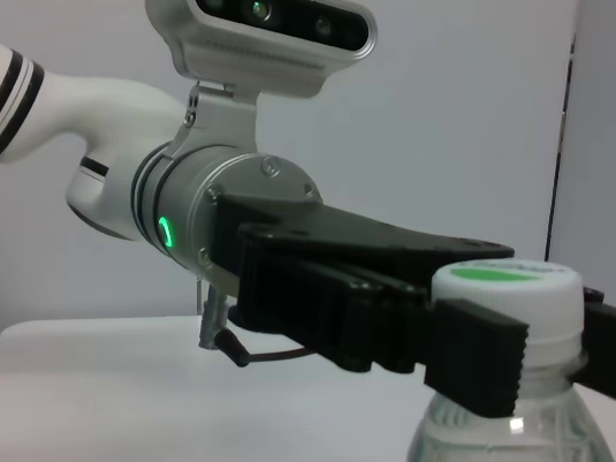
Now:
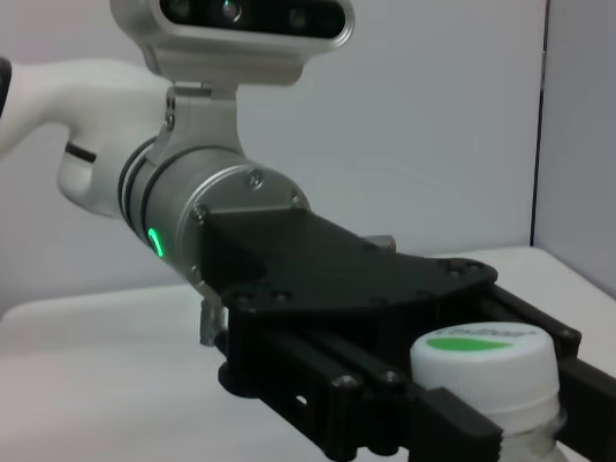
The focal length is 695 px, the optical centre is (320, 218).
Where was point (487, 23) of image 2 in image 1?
[506, 79]
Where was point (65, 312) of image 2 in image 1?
[63, 334]
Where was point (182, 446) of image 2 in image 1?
out of view
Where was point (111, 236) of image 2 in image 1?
[117, 261]
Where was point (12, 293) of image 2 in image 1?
[11, 311]
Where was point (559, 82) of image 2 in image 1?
[573, 141]
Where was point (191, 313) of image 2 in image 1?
[191, 344]
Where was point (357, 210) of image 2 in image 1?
hidden
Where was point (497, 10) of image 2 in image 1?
[516, 68]
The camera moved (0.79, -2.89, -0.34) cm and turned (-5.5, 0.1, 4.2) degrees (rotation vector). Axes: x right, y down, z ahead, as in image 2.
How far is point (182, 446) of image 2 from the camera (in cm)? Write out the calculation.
Match in image 1: out of view, so can't triangulate
Depth by eye: about 50.1 cm
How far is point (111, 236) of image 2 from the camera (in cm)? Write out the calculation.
Match in image 1: (117, 261)
Lens distortion: small
Without the rotation = (117, 261) rotated by (5.5, -0.1, -4.2) degrees = (117, 209)
Shift in y = 209 - 236 = -27 px
Pixels from centre = 209 - 218 = -9 px
Depth = (focal length * move down - pixels from centre * move ahead) / shift = (695 * (-2.89) - (-9) * (-0.34)) / (-27) = (-2008.55 - 3.06) / (-27) = -2011.61 / (-27) = 74.5 cm
